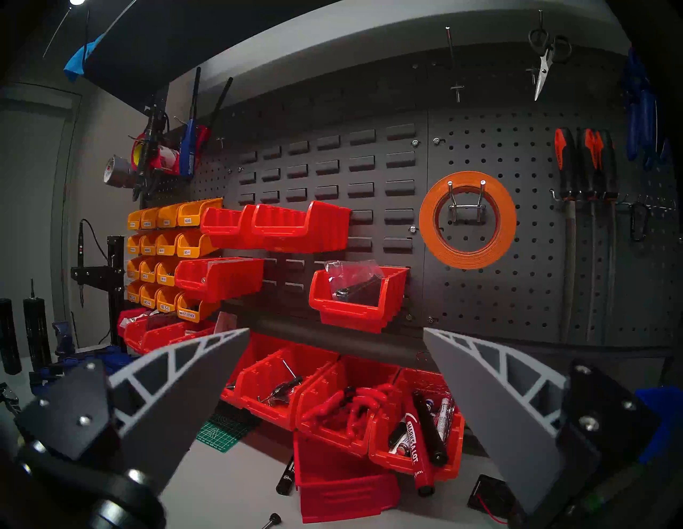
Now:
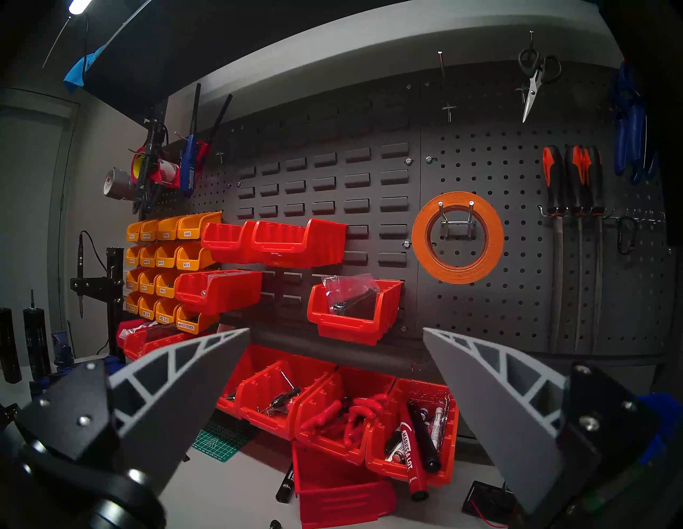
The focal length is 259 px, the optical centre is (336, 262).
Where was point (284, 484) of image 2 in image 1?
[285, 476]
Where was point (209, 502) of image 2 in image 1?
[208, 494]
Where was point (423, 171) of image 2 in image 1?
[431, 153]
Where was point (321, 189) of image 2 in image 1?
[324, 173]
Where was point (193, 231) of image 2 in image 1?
[193, 217]
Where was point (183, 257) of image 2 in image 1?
[183, 244]
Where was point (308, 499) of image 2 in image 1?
[309, 492]
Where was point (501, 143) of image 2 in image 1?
[511, 124]
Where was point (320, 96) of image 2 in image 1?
[323, 78]
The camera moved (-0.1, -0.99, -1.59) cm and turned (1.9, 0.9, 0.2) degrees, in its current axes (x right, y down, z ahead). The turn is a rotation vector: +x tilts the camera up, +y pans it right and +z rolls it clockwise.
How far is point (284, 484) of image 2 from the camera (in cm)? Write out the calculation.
Same point in image 1: (285, 476)
Lens distortion: too large to triangulate
Estimated depth ≈ 34.3 cm
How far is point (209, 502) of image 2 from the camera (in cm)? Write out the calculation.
Same point in image 1: (208, 494)
Lens distortion: too large to triangulate
Estimated depth ≈ 30.4 cm
